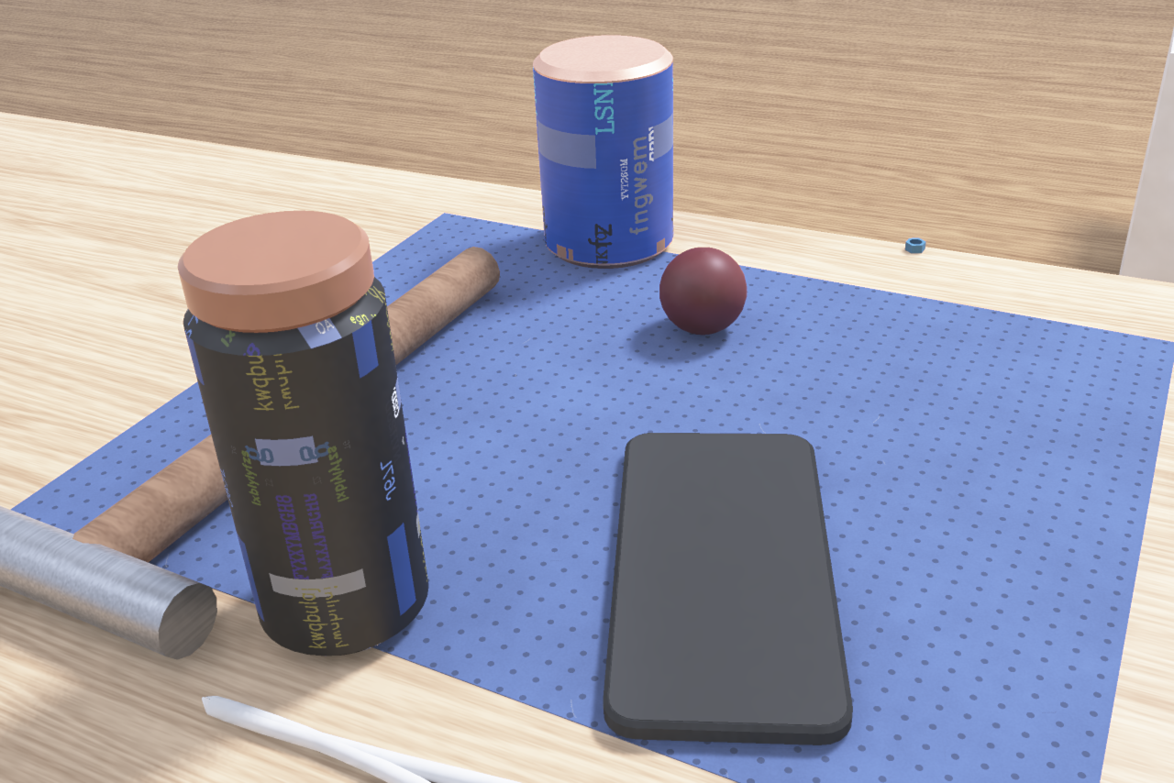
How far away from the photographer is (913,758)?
0.352 metres

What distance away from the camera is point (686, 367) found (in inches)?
21.70

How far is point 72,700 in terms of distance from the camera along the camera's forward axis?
15.24 inches

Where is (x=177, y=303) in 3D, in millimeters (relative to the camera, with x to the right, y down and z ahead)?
(-222, -48, 632)

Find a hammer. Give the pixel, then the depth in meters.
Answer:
(177, 501), 0.444 meters

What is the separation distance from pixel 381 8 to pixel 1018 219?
2.652 m

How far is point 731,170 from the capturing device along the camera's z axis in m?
2.777

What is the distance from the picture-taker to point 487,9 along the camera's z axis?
418.1cm

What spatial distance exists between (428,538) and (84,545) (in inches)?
4.84

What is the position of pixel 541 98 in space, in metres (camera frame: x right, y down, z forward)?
(-0.024, -0.153, 0.609)

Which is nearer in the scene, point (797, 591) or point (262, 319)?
point (262, 319)

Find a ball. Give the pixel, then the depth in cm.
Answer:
(703,291), 54.9 cm

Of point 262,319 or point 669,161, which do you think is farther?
point 669,161

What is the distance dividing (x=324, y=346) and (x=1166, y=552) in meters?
0.311

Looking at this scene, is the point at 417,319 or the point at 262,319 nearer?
the point at 262,319

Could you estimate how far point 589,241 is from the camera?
2.075 feet

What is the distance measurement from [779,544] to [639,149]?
10.26 inches

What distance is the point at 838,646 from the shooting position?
15.02 inches

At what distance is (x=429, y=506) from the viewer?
468 millimetres
